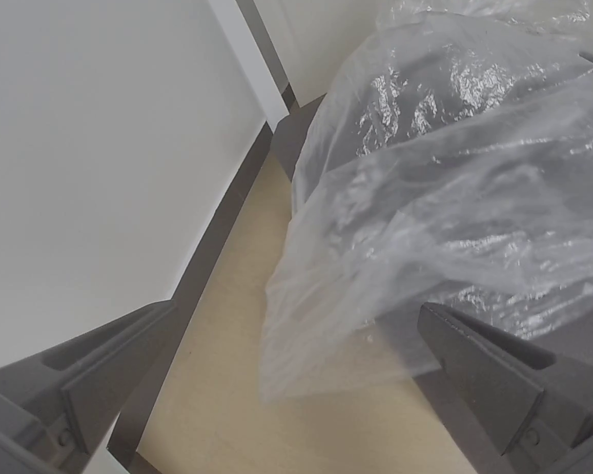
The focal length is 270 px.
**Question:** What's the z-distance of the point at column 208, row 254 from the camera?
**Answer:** That's 77.3 cm.

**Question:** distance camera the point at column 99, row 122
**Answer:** 44.2 cm.

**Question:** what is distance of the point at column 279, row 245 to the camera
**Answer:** Around 74.9 cm.

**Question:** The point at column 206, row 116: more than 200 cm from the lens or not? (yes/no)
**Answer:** No.

